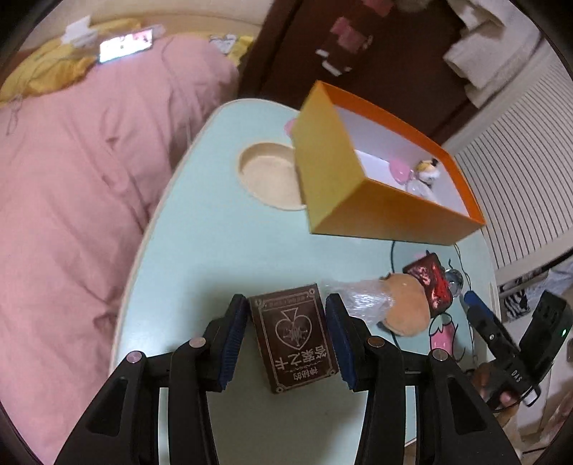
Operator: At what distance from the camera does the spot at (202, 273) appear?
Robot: About 0.123 m.
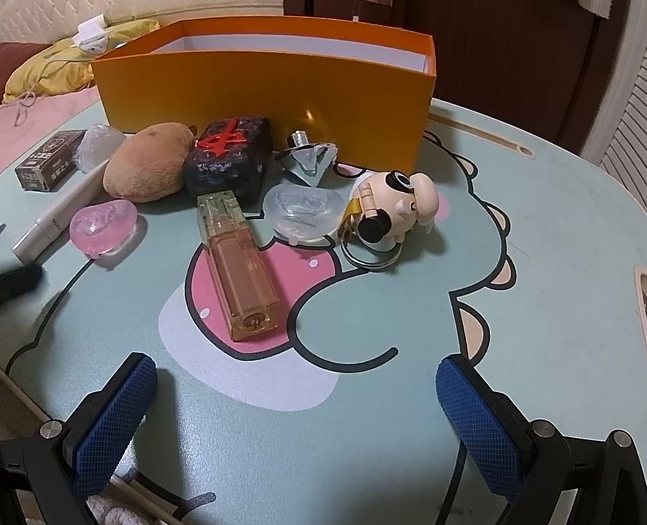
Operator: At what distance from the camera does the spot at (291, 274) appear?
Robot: About 0.144 m.
